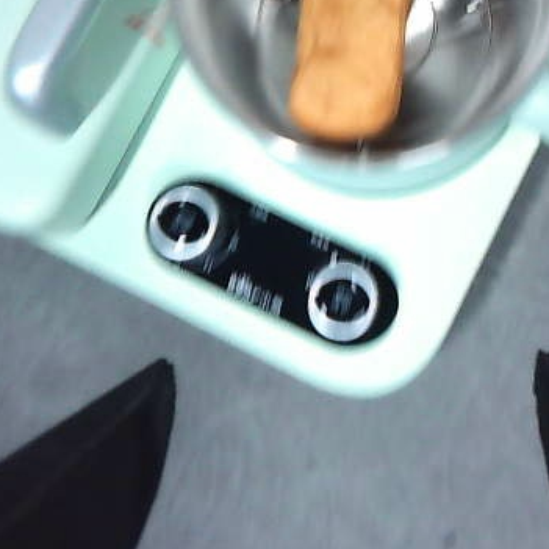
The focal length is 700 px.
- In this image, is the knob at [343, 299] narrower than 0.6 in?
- no
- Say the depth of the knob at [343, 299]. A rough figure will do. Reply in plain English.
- 13 in.
